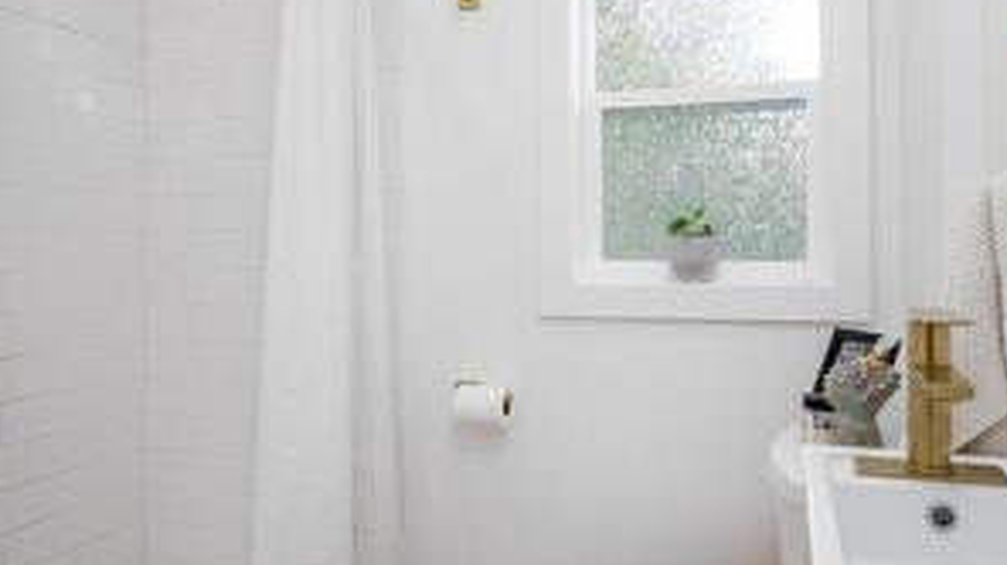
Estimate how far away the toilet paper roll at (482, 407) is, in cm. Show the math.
Edges: (449, 404), (514, 404)
Real span: about 14.9 cm
Span in the image = 514 - 449 = 65 px
Focal length: about 750 px
Depth = focal length * real span / span in the image = 750 * 14.9 / 65 = 171.9 cm
